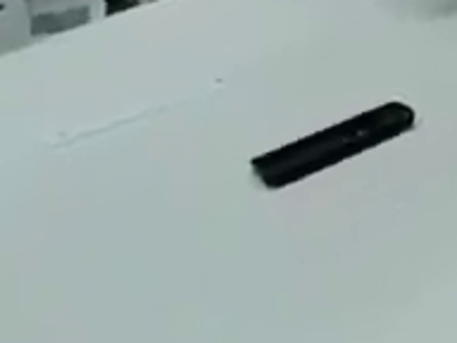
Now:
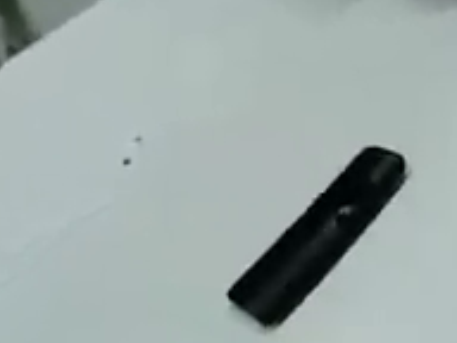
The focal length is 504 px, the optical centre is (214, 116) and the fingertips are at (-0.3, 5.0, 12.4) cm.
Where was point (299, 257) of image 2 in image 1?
[309, 152]
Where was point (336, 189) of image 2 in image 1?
[356, 120]
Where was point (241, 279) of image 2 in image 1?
[263, 156]
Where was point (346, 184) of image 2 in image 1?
[364, 119]
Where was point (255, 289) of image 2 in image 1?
[270, 163]
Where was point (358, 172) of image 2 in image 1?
[377, 115]
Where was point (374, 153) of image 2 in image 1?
[395, 106]
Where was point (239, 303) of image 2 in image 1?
[256, 168]
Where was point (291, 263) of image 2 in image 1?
[302, 154]
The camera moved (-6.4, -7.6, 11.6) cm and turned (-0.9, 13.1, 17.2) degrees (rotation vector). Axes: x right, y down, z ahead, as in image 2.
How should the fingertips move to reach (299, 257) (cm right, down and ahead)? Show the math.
Match in image 1: (309, 152)
Lens distortion: small
Without the rotation = (309, 152) rotated by (0.9, -13.1, -17.2) degrees = (199, 131)
Shift in y = 131 - 257 = -126 px
Pixels from centre = 131 - 116 = 15 px
Depth = (focal length · move down - pixels from centre · move ahead) / shift = (504 · (-7.6) - 15 · 11.6) / (-126) = (-3830.4 - 174) / (-126) = -4004.4 / (-126) = 31.8 cm
Right of the camera ≈ 5.5 cm
Down from the camera ≈ 9.2 cm
Offset = (right, down, depth) - fingertips = (5.5, 9.2, 31.8) - (-0.3, 5.0, 12.4) = (5.8, 4.2, 19.4) cm
Between the fingers? no
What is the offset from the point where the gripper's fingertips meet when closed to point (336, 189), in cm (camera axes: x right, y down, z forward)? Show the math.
Match in image 1: (356, 120)
Lens distortion: small
Without the rotation = (356, 120) rotated by (0.9, -13.1, -17.2) degrees = (233, 88)
Shift in x = 233 - 336 = -103 px
Pixels from centre = 233 - 214 = 19 px
Depth = (focal length · move right - pixels from centre · move ahead) / shift = (504 · (-6.4) - 19 · 11.6) / (-103) = (-3225.6 - 220.4) / (-103) = -3446 / (-103) = 33.5 cm
Right of the camera ≈ 8.3 cm
Down from the camera ≈ 5.0 cm
Offset = (right, down, depth) - fingertips = (8.3, 5.0, 33.5) - (-0.3, 5.0, 12.4) = (8.6, 0.0, 21.1) cm
Between the fingers? no
